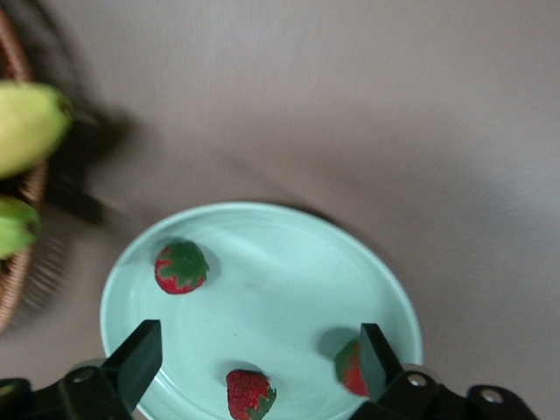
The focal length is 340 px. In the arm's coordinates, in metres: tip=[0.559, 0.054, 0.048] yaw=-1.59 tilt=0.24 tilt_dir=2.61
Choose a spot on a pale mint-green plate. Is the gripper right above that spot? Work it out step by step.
Pale mint-green plate: at (289, 262)
Spot straight below the gripper: (276, 286)
Offset right in the picture ≈ 0.009 m
Offset up in the picture ≈ 0.017 m
Picture right, in the arm's axes = (cos(yaw), sin(yaw)) = (cos(-1.59), sin(-1.59)) = (-0.019, -1.000)
Picture up, in the arm's axes = (-sin(yaw), cos(yaw)) = (1.000, -0.019)
Move = offset right × picture right + offset up × picture up = 0.009 × (-0.019, -1.000) + 0.017 × (1.000, -0.019) = (0.017, -0.009) m
Goal = tip + move = (0.559, 0.054) + (0.017, -0.009) = (0.576, 0.045) m
Length of the move = √(0.017² + (-0.009)²) = 0.019 m
Lined up (within 0.02 m)? 0.019 < 0.02, so yes
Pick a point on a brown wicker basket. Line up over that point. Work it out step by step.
Brown wicker basket: at (17, 289)
Spot straight below the gripper: (276, 286)
Offset right in the picture ≈ -0.157 m
Offset up in the picture ≈ 0.005 m
Picture right, in the arm's axes = (cos(yaw), sin(yaw)) = (cos(-1.59), sin(-1.59)) = (-0.019, -1.000)
Picture up, in the arm's axes = (-sin(yaw), cos(yaw)) = (1.000, -0.019)
Move = offset right × picture right + offset up × picture up = -0.157 × (-0.019, -1.000) + 0.005 × (1.000, -0.019) = (0.008, 0.157) m
Goal = tip + move = (0.559, 0.054) + (0.008, 0.157) = (0.567, 0.211) m
Length of the move = √(0.008² + 0.157²) = 0.157 m
Lined up before moving (within 0.02 m)? 0.157 ≥ 0.02, so no
